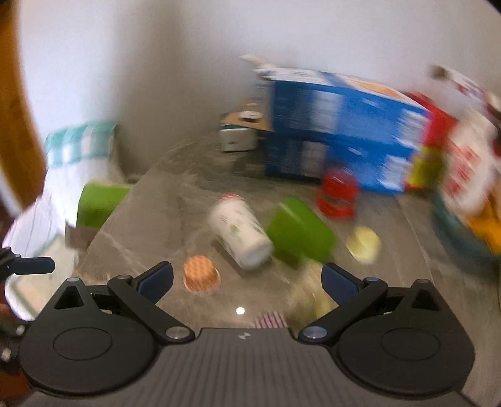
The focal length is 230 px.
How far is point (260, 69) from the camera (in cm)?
57.2
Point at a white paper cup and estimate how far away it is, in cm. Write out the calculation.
Pixel: (235, 226)
Edge pixels: (218, 201), (261, 263)
Apparent span = sqrt((261 - 218)**2 + (263 - 201)**2) = 75 px
Actual span ~ 10.6 cm
Depth = focal length * actual span / apparent span = 230 * 10.6 / 75 = 32.5 cm
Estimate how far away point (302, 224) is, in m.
0.296
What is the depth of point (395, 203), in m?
0.432
